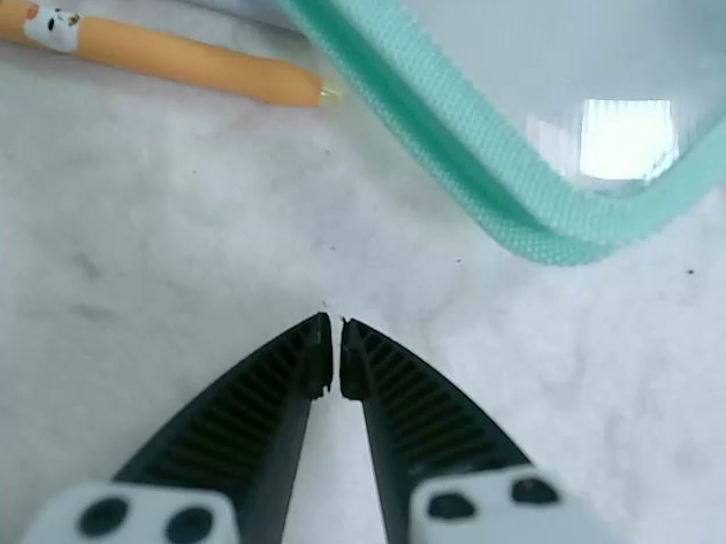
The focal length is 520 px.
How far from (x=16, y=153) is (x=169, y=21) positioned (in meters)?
0.060

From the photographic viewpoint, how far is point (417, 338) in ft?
0.499

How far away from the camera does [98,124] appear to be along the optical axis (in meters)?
0.157

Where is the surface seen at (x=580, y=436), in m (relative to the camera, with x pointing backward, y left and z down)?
(-0.150, -0.063, 0.048)

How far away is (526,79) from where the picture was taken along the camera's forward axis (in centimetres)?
16.2

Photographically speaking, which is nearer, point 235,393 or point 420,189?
point 235,393

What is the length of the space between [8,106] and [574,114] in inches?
6.73

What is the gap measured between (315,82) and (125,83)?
0.190ft

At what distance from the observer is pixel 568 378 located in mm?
152

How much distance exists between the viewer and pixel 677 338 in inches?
6.09

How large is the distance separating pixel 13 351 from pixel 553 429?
155 millimetres

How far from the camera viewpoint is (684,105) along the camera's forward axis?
0.163 meters

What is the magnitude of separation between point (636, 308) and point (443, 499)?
0.359ft

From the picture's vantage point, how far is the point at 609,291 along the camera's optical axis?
156 mm

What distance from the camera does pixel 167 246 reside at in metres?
0.153

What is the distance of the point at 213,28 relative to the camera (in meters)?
0.160

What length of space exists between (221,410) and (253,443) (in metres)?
0.010

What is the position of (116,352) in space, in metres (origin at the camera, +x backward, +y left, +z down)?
(-0.148, 0.069, 0.023)

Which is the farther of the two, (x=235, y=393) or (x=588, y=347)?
(x=588, y=347)

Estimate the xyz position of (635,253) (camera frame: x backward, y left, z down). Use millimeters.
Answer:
(-157, -83, -6)
